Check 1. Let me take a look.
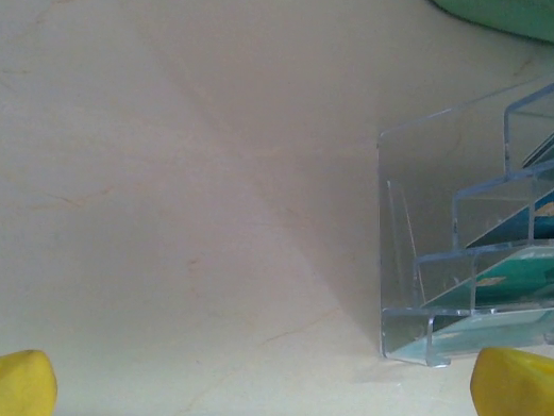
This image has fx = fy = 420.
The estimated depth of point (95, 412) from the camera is 14.8 cm.
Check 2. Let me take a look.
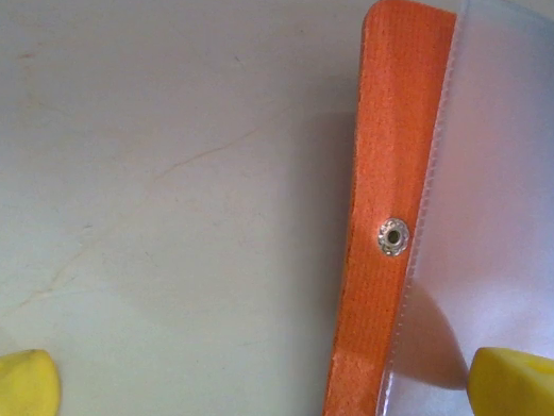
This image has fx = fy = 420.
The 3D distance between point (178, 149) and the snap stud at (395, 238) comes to 5.7 cm.
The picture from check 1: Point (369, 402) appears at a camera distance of 18.9 cm.
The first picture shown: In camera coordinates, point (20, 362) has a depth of 8.0 cm.
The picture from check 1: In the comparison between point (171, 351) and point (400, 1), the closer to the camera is point (171, 351).
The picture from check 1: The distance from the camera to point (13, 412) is 7.7 cm.
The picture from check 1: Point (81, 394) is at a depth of 14.7 cm.
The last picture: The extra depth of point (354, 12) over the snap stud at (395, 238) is 3.2 cm.
